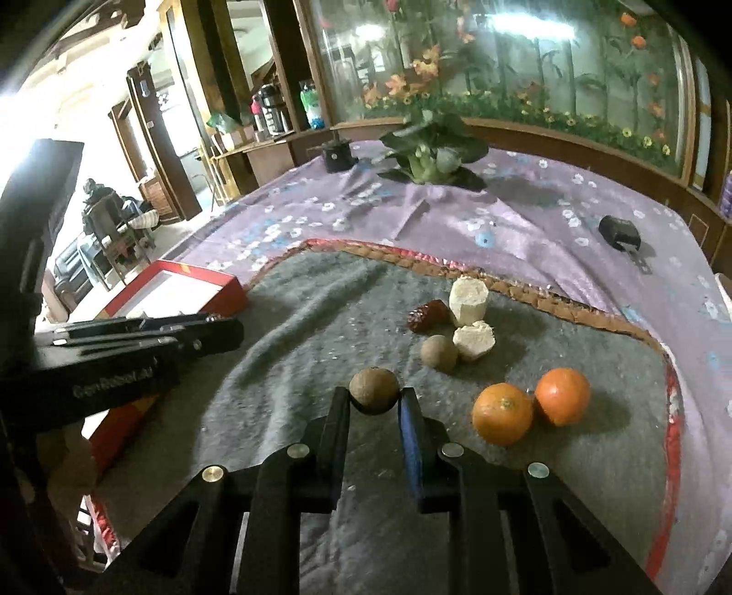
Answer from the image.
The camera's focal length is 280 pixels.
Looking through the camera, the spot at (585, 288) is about 19 cm away.
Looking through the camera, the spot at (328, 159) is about 50 cm away.
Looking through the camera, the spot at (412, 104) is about 102 cm away.
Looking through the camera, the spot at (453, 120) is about 30 cm away.
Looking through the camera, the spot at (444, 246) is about 27 cm away.
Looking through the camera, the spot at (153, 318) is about 13 cm away.
